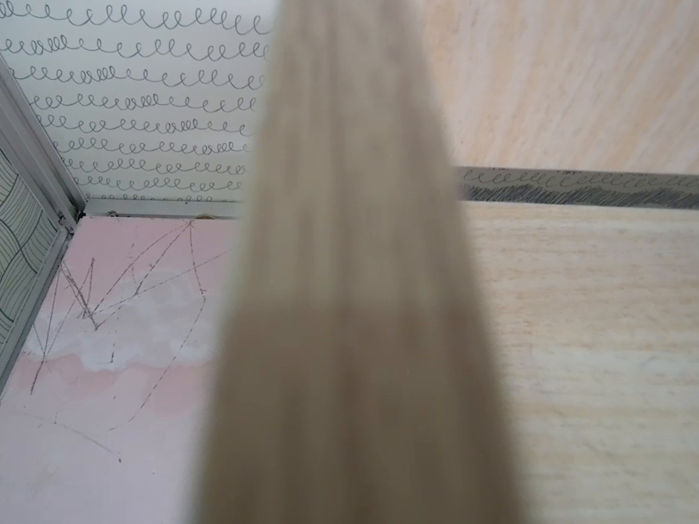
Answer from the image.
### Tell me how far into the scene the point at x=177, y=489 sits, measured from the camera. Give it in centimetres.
The point at x=177, y=489 sits about 32.7 centimetres away.

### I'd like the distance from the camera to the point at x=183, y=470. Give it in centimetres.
Roughly 33.3 centimetres.

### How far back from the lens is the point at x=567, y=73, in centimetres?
Maybe 11.4 centimetres.

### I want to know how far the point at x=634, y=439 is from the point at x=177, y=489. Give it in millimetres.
roughly 314 millimetres

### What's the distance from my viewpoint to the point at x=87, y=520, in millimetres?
312 millimetres from the camera.

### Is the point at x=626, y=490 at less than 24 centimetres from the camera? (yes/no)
Yes

